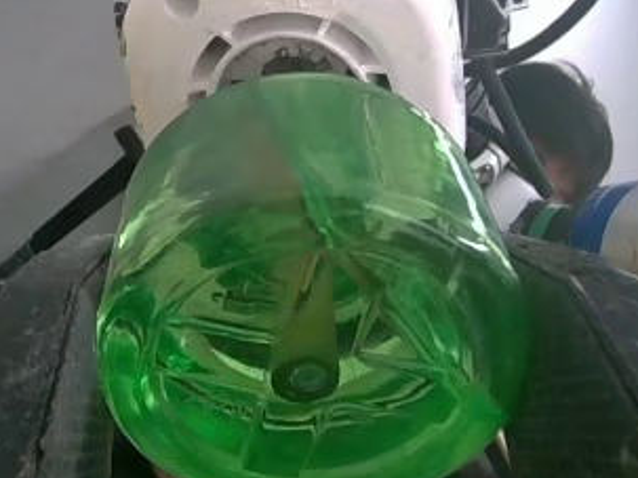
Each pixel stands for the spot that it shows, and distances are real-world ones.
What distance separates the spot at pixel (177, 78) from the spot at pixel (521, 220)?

About 10.5 inches

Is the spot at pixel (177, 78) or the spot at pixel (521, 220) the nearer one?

The spot at pixel (177, 78)

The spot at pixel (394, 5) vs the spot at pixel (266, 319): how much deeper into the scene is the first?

About 1.3 inches

